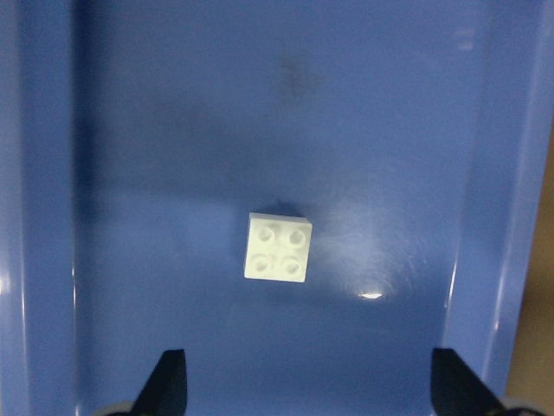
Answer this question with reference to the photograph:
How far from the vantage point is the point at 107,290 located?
0.230 metres

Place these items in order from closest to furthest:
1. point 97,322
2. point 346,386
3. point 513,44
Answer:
point 513,44 → point 97,322 → point 346,386

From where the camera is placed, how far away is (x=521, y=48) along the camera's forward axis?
0.676 feet

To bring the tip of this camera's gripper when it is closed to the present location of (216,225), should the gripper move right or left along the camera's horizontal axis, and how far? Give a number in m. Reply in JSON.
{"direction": "left", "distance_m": 0.048}

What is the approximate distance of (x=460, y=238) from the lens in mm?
238

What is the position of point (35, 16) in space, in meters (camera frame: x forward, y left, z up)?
(0.187, 0.115, 0.090)

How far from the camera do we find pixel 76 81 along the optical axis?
210 millimetres

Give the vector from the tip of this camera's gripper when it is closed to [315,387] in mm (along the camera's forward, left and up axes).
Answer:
(95, -11, -56)

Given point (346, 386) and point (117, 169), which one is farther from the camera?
point (346, 386)

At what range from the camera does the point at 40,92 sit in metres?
0.195

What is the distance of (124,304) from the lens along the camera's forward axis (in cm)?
23.2

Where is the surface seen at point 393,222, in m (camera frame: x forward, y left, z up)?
(0.243, -0.069, -0.008)

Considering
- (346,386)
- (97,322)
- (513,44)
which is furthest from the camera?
(346,386)

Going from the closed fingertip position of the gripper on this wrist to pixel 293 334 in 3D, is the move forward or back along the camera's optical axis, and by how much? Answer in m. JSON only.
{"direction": "forward", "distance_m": 0.087}

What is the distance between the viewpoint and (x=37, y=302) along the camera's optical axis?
205 mm

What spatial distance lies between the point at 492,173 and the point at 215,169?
5.96 inches

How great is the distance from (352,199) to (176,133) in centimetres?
10.8

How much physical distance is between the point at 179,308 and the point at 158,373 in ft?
0.371

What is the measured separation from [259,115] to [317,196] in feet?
0.186

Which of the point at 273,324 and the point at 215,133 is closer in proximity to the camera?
the point at 215,133

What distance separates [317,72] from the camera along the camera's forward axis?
223 mm

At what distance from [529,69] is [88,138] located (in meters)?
0.233

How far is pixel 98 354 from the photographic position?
0.235 m

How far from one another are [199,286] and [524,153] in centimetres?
19.2

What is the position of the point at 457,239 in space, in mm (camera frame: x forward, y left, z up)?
(240, -107, -18)

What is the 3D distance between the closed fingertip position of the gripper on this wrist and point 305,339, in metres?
0.092
